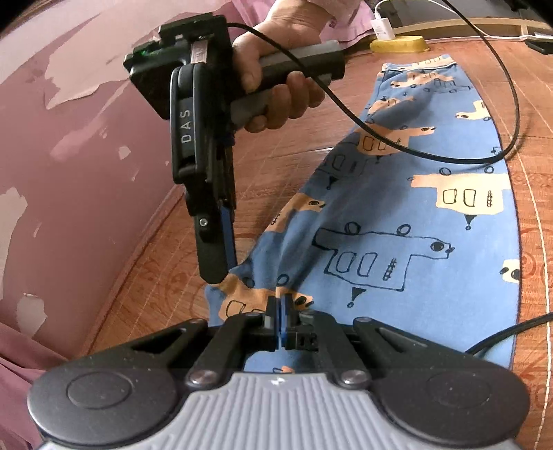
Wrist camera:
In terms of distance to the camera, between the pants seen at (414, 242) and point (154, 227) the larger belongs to point (154, 227).
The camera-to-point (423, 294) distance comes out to 0.123 metres.
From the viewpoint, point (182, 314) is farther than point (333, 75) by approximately 0.044 metres.
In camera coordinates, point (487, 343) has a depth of 0.085 metres.
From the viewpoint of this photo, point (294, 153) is 0.309 metres away.
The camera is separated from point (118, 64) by 0.348 metres.
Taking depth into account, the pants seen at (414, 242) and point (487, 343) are 0.079 metres apart.
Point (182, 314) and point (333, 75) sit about 0.252 metres from each other.
